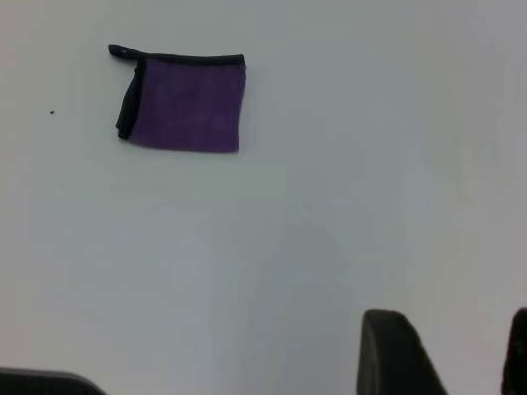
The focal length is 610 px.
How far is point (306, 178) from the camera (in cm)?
54.7
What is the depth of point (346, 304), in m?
0.487
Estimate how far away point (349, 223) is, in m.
0.524
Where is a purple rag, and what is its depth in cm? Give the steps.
Pixel: (187, 106)
Endpoints: (124, 96), (241, 104)
Size in the image = sqrt((241 - 124)^2 + (104 - 96)^2) = 117 px
Real size ≈ 11.2 cm
Depth = focal length * real size / size in the image = 610 * 11.2 / 117 = 58.4 cm
